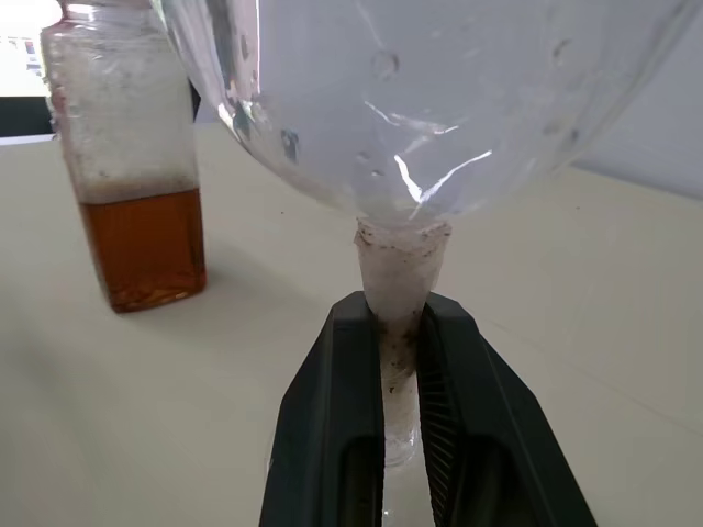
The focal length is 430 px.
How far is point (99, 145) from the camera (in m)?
0.20
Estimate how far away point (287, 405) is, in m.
0.07
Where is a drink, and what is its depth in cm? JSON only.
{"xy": [147, 238], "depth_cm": 22.7}
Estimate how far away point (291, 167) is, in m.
0.07
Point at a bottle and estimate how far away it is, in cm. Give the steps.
Position in the image: (115, 77)
Endpoints: (65, 161), (193, 141)
Size in the image = √((193 − 65)² + (161 − 141)²) = 130 px
Real size ≈ 6.0 cm
Distance from the camera = focal length × real size ÷ size in the image = 430 × 6.0 ÷ 130 = 19.8 cm
